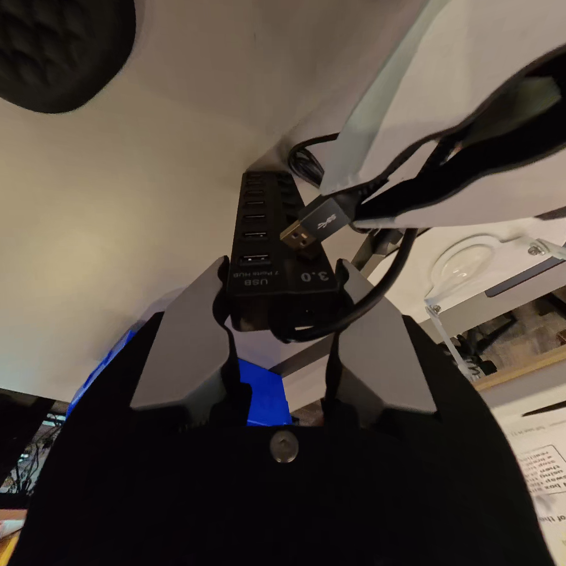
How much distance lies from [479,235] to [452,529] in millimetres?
338

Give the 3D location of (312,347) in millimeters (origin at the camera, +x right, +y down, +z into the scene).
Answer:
(52, 115, 421)

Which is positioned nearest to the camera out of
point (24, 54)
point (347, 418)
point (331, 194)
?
point (347, 418)

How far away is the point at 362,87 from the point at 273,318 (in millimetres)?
204

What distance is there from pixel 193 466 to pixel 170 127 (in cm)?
23.2

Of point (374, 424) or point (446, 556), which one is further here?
point (374, 424)

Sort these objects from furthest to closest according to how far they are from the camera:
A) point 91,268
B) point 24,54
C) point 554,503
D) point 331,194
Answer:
point 91,268, point 554,503, point 24,54, point 331,194

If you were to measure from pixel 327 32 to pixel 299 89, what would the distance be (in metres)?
0.036

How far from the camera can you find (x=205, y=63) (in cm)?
17.1

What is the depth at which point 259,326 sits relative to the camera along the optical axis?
0.336 ft

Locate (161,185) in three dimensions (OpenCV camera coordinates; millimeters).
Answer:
(-114, -91, 222)

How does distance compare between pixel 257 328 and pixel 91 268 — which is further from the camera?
pixel 91 268

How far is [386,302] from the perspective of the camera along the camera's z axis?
3.85 inches

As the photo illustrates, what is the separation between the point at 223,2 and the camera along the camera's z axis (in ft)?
0.503

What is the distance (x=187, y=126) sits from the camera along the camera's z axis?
0.194m

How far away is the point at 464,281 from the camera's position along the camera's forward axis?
0.330 metres

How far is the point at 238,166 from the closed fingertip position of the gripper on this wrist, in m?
0.120

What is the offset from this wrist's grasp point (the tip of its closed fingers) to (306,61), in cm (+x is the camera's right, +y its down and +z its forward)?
(1.7, -14.9, 2.3)

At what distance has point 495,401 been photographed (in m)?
0.190

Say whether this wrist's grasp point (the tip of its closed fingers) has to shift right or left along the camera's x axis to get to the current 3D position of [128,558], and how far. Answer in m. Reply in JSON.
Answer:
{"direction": "left", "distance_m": 0.024}

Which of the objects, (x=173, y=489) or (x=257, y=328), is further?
(x=257, y=328)

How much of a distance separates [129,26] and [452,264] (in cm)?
37.9

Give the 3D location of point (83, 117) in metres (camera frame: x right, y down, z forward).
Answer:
(-0.155, -0.129, 0.184)

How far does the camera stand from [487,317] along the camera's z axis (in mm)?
407

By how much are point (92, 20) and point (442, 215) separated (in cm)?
22.2

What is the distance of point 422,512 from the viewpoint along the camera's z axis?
0.041m

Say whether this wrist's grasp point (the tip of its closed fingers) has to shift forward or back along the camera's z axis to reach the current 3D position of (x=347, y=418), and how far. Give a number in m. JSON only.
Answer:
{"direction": "back", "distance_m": 0.095}
